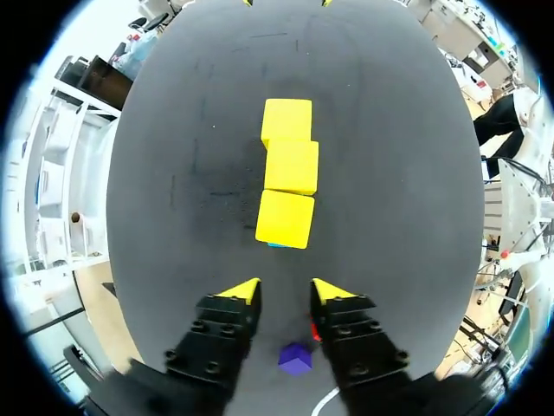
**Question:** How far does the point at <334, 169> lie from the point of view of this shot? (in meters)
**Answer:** Maybe 0.190 meters.

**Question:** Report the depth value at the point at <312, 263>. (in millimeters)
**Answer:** Estimated at 193 millimeters.

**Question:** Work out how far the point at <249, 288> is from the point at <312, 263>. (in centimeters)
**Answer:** That's roughly 10.8 centimeters.

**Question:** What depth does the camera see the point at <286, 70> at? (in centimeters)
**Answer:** 19.1 centimeters, roughly.

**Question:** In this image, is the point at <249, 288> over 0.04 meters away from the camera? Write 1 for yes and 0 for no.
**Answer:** 1

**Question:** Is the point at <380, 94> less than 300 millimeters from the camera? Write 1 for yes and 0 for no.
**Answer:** 1

